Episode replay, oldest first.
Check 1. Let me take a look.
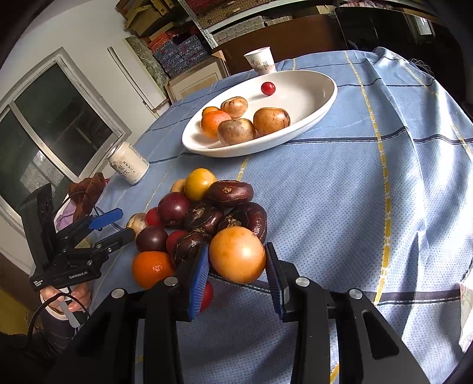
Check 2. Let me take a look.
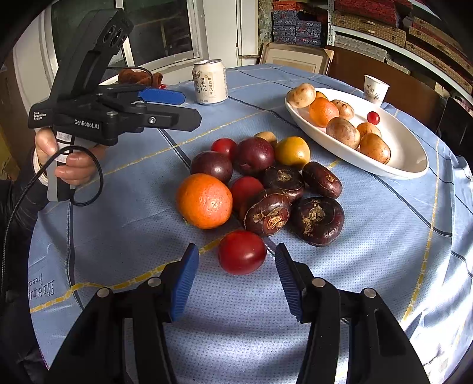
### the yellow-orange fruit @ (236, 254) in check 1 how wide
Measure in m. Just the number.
0.038

